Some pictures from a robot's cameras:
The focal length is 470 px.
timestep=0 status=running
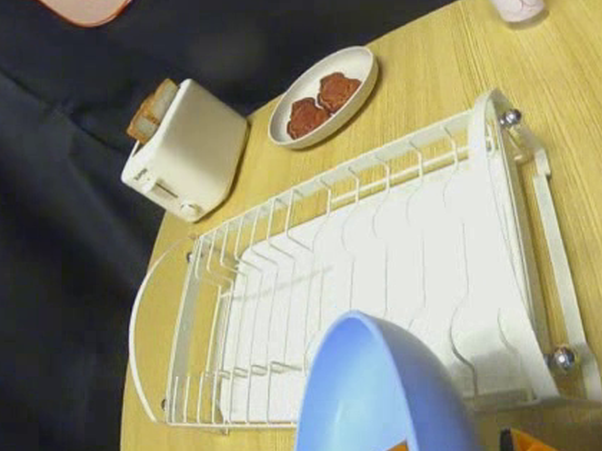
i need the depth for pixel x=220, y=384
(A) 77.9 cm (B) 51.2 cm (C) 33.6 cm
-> (B) 51.2 cm
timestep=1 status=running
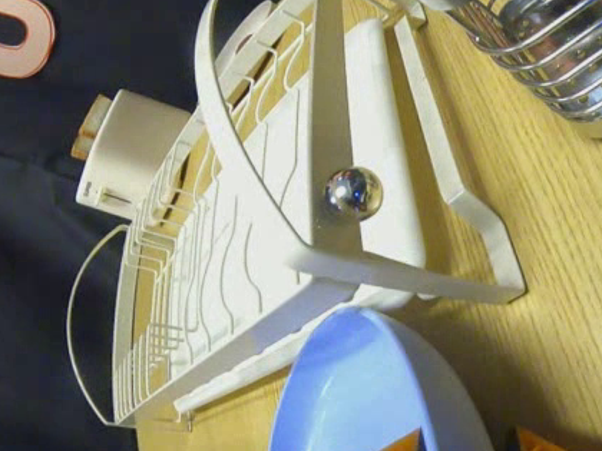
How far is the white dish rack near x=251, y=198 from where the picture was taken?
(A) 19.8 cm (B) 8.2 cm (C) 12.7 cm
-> (C) 12.7 cm
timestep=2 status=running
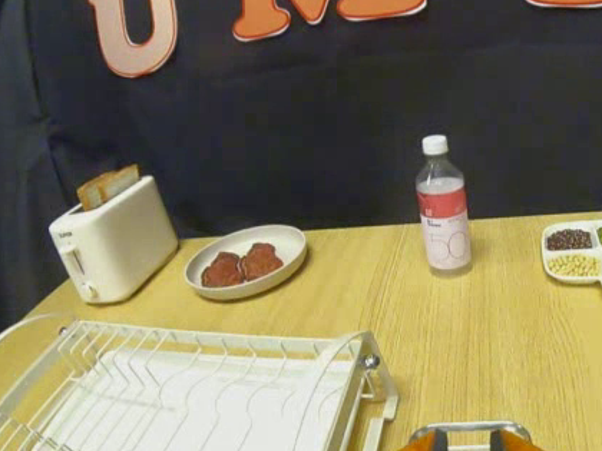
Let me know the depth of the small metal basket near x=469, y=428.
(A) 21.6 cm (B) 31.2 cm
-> (B) 31.2 cm
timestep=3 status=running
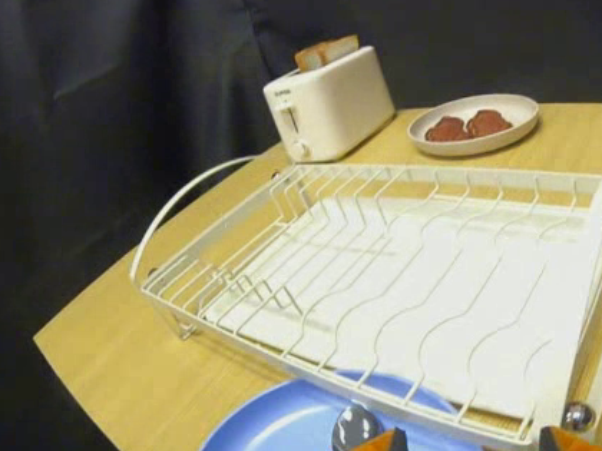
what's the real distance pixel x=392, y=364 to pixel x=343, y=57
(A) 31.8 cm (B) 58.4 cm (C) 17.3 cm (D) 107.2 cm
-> (B) 58.4 cm
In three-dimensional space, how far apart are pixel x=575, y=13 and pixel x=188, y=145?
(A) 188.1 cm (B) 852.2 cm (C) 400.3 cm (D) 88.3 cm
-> (D) 88.3 cm
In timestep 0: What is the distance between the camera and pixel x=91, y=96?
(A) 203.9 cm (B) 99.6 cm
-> (B) 99.6 cm
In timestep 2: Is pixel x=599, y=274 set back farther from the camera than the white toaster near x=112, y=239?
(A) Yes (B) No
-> (B) No
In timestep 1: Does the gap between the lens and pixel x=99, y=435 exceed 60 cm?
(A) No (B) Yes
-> (B) Yes
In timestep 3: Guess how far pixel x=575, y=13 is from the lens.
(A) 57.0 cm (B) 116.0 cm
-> (A) 57.0 cm
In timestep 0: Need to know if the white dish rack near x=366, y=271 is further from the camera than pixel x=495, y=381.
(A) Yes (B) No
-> (A) Yes
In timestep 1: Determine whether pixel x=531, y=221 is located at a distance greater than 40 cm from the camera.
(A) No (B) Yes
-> (A) No
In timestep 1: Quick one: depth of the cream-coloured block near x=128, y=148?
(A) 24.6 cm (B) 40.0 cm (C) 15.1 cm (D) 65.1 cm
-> (D) 65.1 cm
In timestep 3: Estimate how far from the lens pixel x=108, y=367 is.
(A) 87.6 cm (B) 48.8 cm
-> (B) 48.8 cm
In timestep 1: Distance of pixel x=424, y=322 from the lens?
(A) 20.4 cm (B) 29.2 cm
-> (A) 20.4 cm
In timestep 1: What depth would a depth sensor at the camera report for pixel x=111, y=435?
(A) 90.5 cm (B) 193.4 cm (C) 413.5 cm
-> (A) 90.5 cm
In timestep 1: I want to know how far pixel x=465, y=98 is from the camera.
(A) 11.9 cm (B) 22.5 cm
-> (B) 22.5 cm
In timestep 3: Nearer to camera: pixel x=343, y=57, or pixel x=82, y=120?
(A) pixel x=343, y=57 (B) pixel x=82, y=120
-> (A) pixel x=343, y=57
